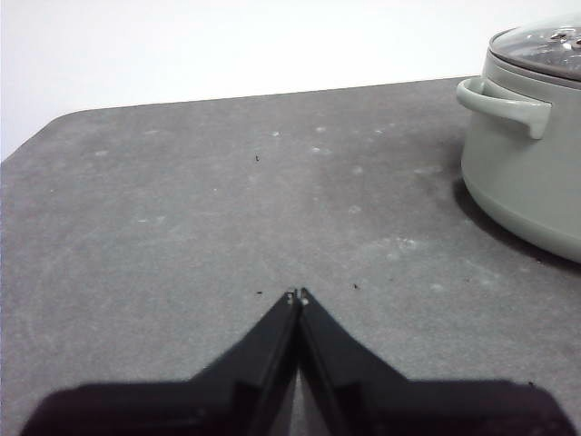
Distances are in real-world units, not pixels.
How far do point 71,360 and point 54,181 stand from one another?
0.30 meters

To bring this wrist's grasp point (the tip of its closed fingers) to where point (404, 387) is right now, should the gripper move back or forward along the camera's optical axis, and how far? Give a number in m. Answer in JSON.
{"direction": "back", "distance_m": 0.076}

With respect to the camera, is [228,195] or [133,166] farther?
[133,166]

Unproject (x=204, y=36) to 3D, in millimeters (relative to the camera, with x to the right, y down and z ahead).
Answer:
(-155, -306, 695)

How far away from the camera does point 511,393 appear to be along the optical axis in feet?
0.18

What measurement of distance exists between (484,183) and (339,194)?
0.14m

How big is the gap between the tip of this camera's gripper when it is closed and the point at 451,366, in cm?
15.7

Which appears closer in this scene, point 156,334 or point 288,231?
point 156,334

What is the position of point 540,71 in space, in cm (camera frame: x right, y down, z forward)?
(16.0, -9.7, 27.2)

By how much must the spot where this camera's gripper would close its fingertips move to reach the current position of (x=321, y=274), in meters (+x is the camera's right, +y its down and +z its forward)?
(0.019, 0.017, 0.188)

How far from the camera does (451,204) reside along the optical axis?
395 millimetres

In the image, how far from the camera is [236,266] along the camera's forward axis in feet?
1.10

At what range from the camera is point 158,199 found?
0.44m

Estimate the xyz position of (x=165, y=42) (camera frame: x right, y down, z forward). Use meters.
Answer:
(-0.220, -0.296, 0.694)

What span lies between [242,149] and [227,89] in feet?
0.85

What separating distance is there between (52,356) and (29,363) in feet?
0.04

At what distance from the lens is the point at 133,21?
0.67 m

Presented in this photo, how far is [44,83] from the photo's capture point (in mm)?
707

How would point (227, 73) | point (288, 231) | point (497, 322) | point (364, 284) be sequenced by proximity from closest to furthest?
point (497, 322)
point (364, 284)
point (288, 231)
point (227, 73)

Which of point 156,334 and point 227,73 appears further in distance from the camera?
point 227,73

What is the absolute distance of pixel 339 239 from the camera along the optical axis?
359 mm

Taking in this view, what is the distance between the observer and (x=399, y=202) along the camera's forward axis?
1.327 feet

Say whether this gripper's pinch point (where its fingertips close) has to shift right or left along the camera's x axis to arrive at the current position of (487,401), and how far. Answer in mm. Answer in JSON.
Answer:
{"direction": "right", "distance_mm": 25}

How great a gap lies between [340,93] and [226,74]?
205mm

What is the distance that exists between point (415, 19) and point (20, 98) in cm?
69.4

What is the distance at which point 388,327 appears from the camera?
273mm

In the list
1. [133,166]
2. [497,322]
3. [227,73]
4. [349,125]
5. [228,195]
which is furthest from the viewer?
[227,73]
